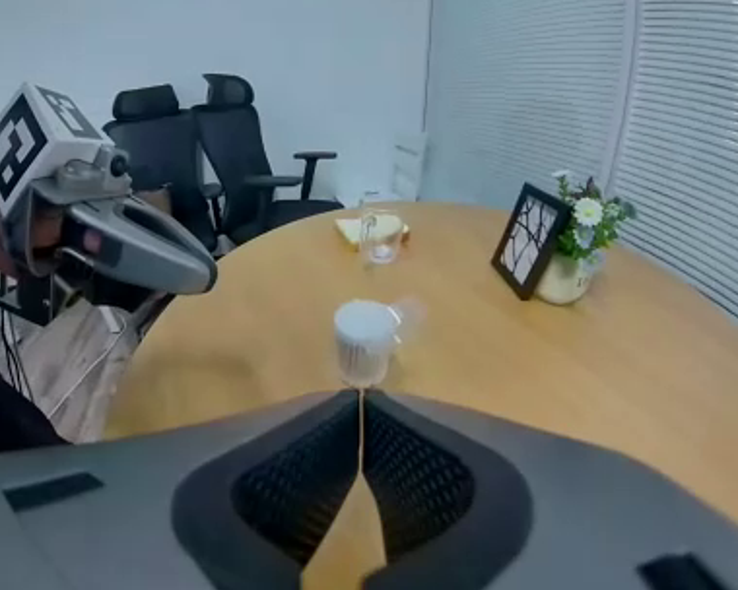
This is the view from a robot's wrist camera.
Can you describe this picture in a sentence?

A gripper points at a white-topped container on a round wooden table, with a framed picture, a flower pot and a clear cup also on the table and black office chairs behind it.

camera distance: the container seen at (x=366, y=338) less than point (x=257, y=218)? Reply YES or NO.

YES

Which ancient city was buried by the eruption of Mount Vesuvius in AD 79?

Pompeii was buried by the eruption of Mount Vesuvius in AD 79.

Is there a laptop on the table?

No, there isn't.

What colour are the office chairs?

Black

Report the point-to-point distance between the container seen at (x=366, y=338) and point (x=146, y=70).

about 189.9 cm

